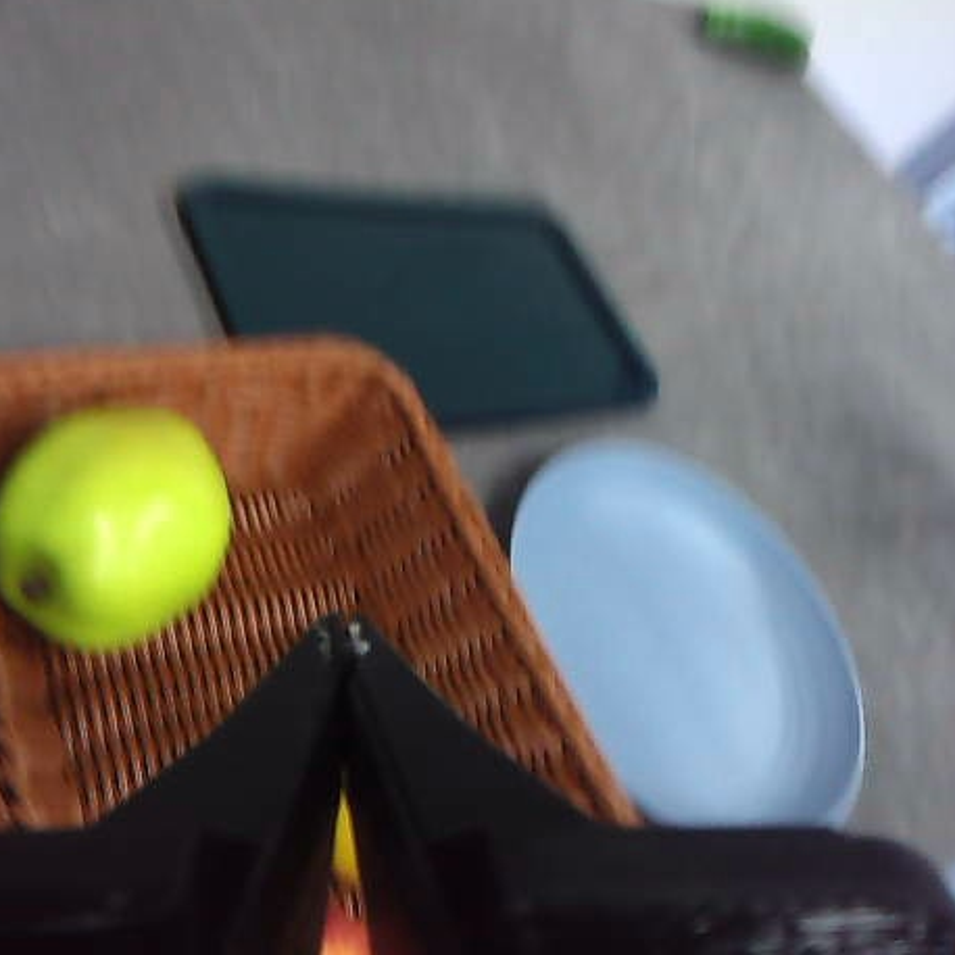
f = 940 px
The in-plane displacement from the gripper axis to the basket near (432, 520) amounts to 3.5 cm to the right and 8.1 cm down.
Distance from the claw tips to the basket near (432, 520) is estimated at 23.9 cm.
